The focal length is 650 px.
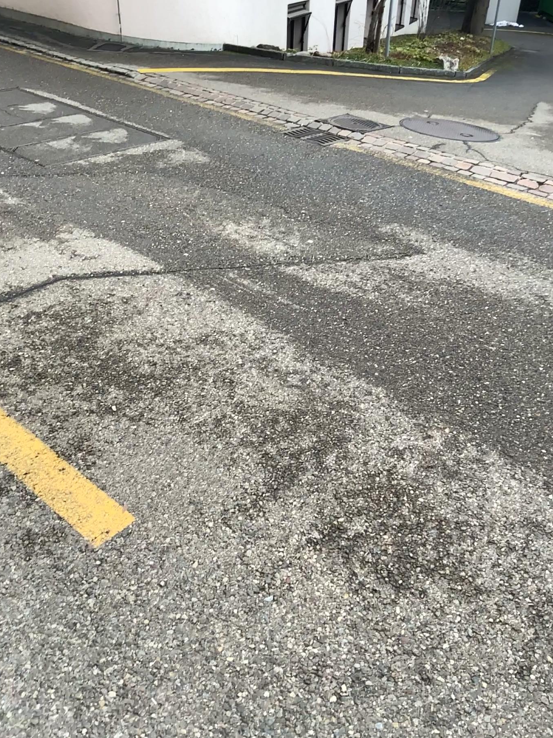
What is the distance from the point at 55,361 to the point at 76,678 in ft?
4.67

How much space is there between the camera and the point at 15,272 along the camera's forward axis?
332cm

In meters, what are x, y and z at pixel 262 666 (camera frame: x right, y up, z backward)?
(-0.04, -0.76, -1.67)

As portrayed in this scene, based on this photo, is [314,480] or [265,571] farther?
[314,480]

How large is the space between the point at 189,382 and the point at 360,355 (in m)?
0.78

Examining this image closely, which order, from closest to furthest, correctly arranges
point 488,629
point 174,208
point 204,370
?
point 488,629, point 204,370, point 174,208

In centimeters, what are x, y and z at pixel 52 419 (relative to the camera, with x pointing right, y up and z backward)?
(-83, -19, -240)

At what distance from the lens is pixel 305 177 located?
4881mm

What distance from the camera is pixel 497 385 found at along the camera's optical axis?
2.77 meters

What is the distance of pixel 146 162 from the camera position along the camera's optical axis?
16.1ft

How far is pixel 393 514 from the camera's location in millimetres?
2131

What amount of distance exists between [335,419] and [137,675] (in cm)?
120

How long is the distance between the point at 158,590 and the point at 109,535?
255 millimetres

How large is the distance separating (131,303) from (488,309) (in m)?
1.81

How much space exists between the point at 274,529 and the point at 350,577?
0.93 ft

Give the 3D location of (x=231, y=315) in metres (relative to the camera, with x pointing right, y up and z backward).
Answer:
(-0.21, 0.26, -3.11)

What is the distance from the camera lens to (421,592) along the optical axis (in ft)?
6.17

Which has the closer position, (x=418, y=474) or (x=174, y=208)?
(x=418, y=474)

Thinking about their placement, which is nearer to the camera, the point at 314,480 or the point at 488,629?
the point at 488,629

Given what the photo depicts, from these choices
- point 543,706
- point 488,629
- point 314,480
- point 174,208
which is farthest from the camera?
point 174,208

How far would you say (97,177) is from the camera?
4550 millimetres

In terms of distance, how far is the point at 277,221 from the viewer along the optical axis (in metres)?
4.14

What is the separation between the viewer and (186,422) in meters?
2.45
